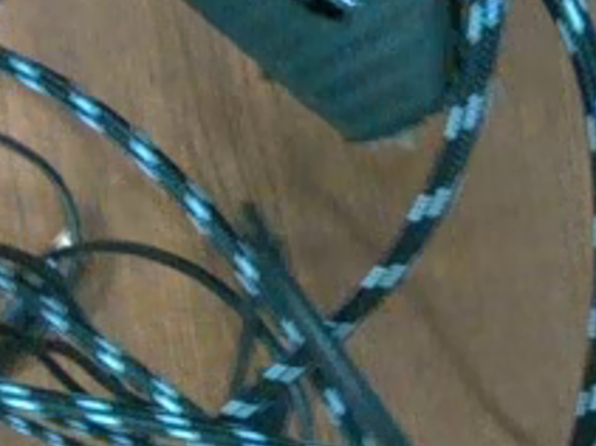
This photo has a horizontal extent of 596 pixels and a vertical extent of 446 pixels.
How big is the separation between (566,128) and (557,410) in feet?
0.41

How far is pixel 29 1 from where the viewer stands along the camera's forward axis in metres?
0.34

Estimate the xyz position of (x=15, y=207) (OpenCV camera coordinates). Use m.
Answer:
(-0.096, -0.004, 0.327)

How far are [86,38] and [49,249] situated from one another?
77mm

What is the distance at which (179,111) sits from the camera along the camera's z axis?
349 mm

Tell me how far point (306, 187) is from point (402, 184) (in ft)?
0.14

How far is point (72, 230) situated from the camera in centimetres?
33.2

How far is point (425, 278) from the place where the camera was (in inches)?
14.71

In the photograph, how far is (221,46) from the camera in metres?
0.36

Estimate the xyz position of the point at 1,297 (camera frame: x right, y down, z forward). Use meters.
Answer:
(-0.101, 0.026, 0.322)

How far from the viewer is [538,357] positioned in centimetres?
38.6

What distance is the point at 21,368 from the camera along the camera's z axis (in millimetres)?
320

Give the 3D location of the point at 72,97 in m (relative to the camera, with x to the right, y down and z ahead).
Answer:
(-0.078, -0.043, 0.336)

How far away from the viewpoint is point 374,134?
120mm

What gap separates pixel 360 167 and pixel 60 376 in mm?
139

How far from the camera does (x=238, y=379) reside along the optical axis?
344mm
